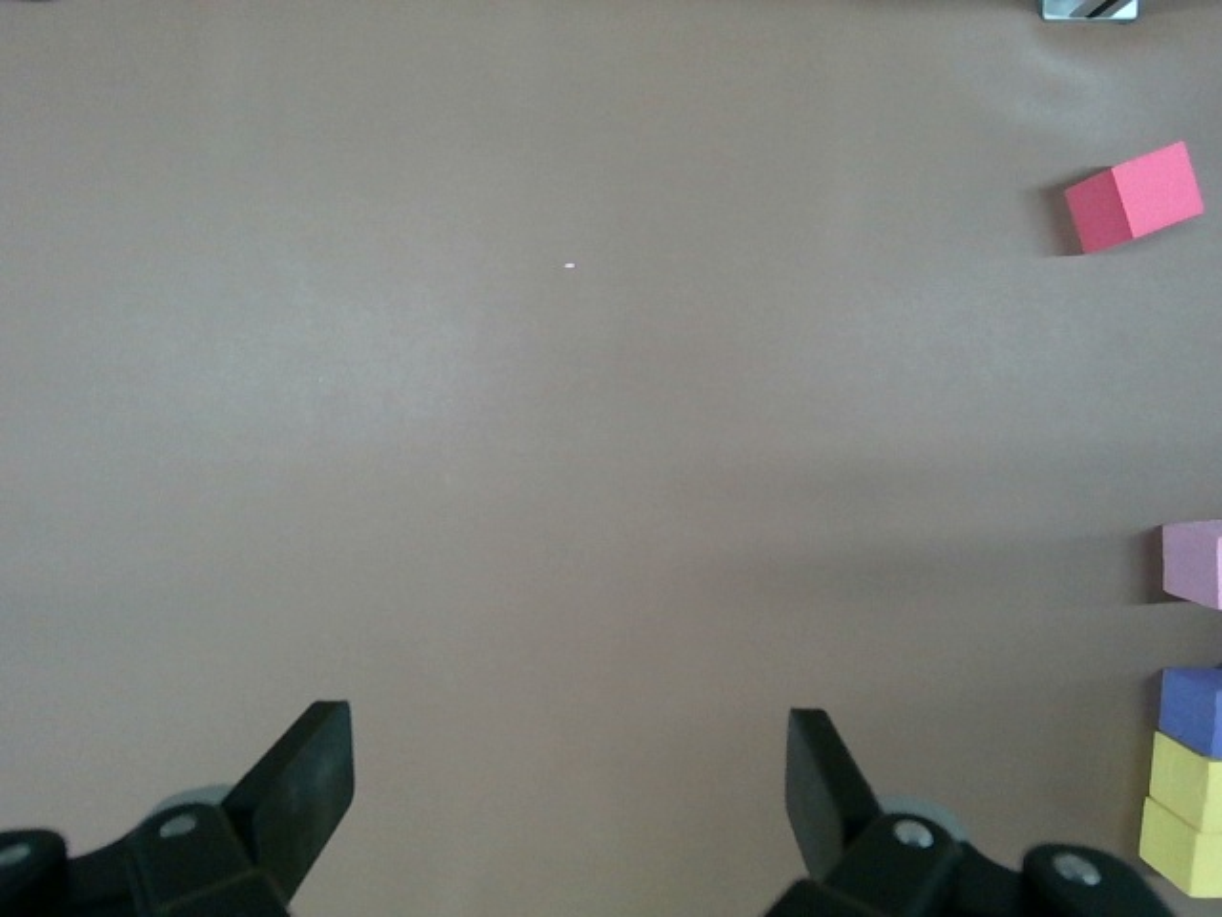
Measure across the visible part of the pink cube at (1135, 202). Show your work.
Real span ≈ 5.8 cm
Endpoints: (1122, 165), (1147, 233)
Apparent span = sqrt((1147 - 1122)^2 + (233 - 165)^2) = 72 px
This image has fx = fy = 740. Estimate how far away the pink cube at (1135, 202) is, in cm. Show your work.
Distance from the camera = focal length * real span / apparent span = 740 * 5.8 / 72 = 59.6 cm
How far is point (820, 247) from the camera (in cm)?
63.8
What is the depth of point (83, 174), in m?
0.614
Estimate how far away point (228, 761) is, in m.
0.661
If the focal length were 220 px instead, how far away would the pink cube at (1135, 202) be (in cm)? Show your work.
Distance from the camera = focal length * real span / apparent span = 220 * 5.8 / 72 = 17.7 cm
